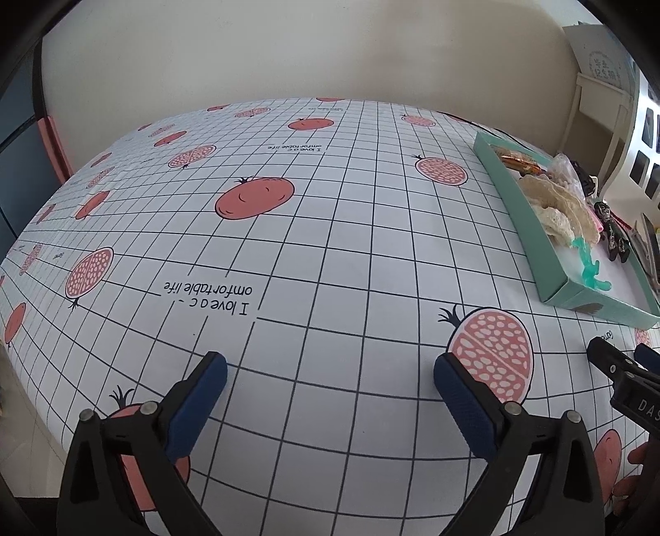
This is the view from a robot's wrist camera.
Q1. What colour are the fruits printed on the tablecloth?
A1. The printed fruits are a pinkish red.

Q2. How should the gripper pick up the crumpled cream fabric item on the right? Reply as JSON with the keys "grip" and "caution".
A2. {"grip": "pinch a raised fold gently from above", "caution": "lift slowly so it doesn't snag or drag the things beside it"}

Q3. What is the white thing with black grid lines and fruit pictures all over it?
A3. A patterned tablecloth

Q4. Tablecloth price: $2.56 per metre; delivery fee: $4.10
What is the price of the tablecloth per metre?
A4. $2.56 per metre

Q5. What is the true 3D distance from pixel (406, 280) to the tray seen at (532, 231)?
A5. Best guess: 12.6 centimeters.

Q6. Is pixel (443, 182) nearer than 50 centimeters to the camera or not? Return a boolean.
A6. True

